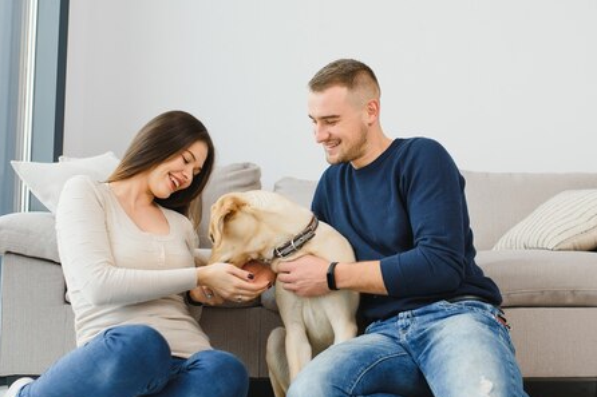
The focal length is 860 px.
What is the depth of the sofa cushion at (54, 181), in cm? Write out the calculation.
Endpoints: (14, 170), (119, 160)
True span ~ 34.4 cm
Span in pixels = sqrt((119 - 14)**2 + (170 - 160)**2) = 105 px
Depth = focal length * true span / span in pixels = 860 * 34.4 / 105 = 281.8 cm
